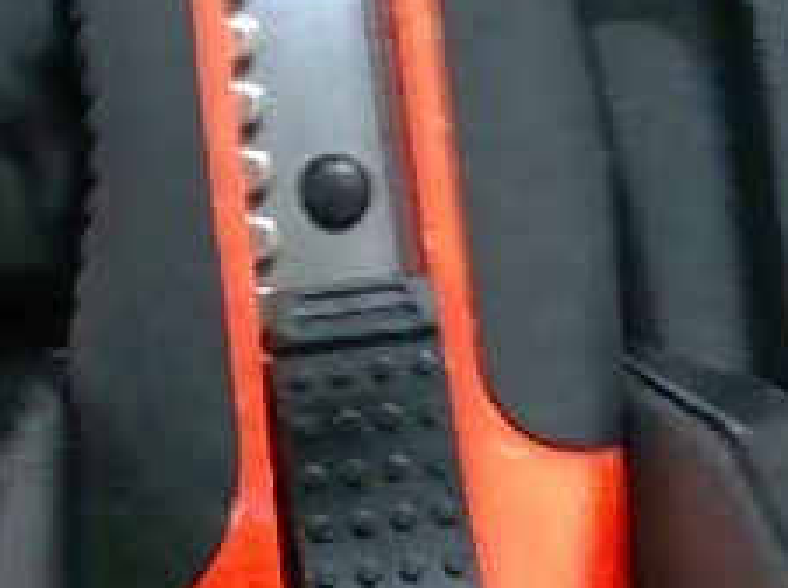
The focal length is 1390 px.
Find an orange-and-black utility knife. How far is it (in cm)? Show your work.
Position in the image: (348, 355)
Edge pixels: (98, 167), (605, 166)
Apparent size = √((605 − 98)² + (167 − 166)²) = 507 px
Physical size ≈ 3.6 cm
Depth = focal length × physical size / apparent size = 1390 × 3.6 / 507 = 9.9 cm
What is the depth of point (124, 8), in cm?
10.0
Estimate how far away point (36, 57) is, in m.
0.10
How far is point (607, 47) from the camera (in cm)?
10.9
